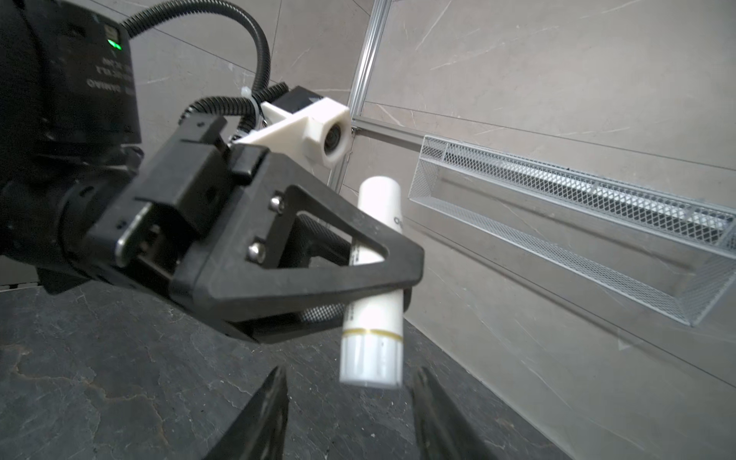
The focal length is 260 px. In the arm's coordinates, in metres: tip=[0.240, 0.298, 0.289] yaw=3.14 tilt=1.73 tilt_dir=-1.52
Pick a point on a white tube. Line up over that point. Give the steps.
White tube: pixel (380, 199)
Spot straight below the gripper: (348, 377)
Error right in the image ≈ 0.000 m
Error up in the image ≈ 0.053 m
Image right, in the arm's axes = (cos(yaw), sin(yaw)) = (cos(3.14), sin(3.14)) = (-1.000, 0.002)
Image up, in the arm's axes = (-sin(yaw), cos(yaw)) = (-0.002, -1.000)
Move = error right × image right + error up × image up = 0.000 × (-1.000, 0.002) + 0.053 × (-0.002, -1.000) = (0.000, -0.053) m
New position = tip + move = (0.240, 0.298) + (0.000, -0.053) = (0.240, 0.245) m
Length of the move = √(0.000² + (-0.053)²) = 0.053 m
Already lined up (within 0.02 m)? 0.053 ≥ 0.02, so no
